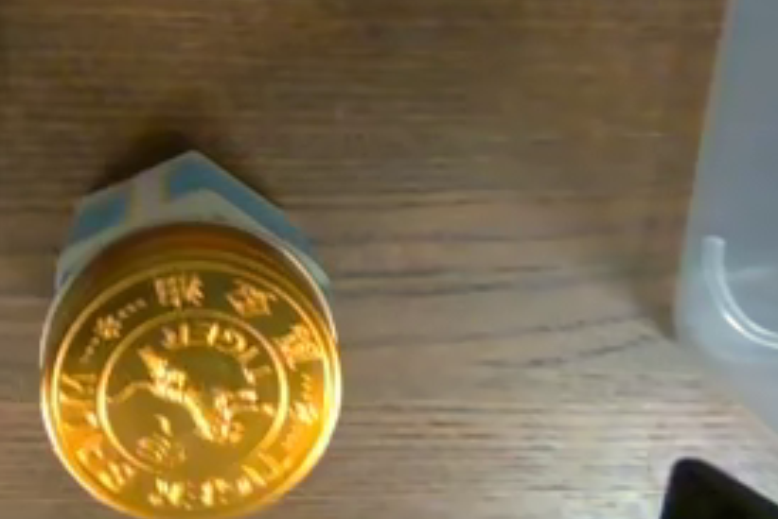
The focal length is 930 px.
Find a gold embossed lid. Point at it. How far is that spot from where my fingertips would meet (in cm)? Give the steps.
Where the fingertips would meet: at (278, 515), depth: about 9.5 cm
Gold embossed lid: at (188, 381), depth: about 11.6 cm
Ahead = object depth - fingertip depth = 11.6 - 9.5 = 2.1 cm
Right of the fingertips: about -1.1 cm
Down from the fingertips: about -0.9 cm
Distance = sqrt(ahead^2 + right^2 + down^2) = sqrt(2.1^2 + (-1.1)^2 + (-0.9)^2) = 2.5 cm
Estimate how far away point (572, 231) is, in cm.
17.6
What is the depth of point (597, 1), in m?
0.166
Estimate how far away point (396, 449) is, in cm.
18.2
